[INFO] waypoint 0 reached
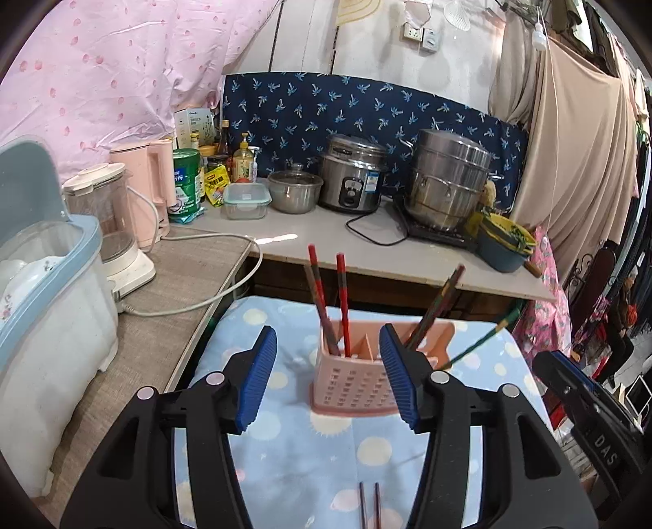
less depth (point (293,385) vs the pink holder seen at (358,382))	the pink holder seen at (358,382)
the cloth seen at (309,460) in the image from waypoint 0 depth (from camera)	25.5 centimetres
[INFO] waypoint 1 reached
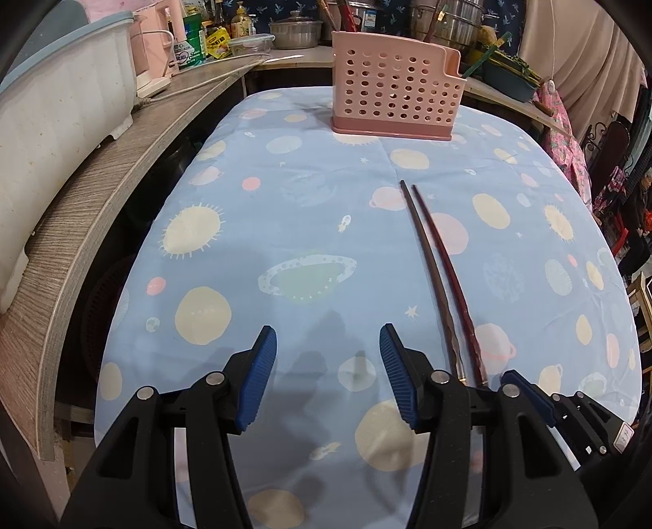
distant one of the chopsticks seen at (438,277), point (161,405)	the chopsticks seen at (438,277)
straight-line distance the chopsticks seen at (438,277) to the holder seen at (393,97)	24.0 centimetres
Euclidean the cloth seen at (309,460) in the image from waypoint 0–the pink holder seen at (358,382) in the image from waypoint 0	13.4 centimetres
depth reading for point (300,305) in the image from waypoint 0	51.5 centimetres
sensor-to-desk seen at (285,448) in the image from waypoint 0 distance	26.5 centimetres
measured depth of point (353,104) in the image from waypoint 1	27.5 centimetres
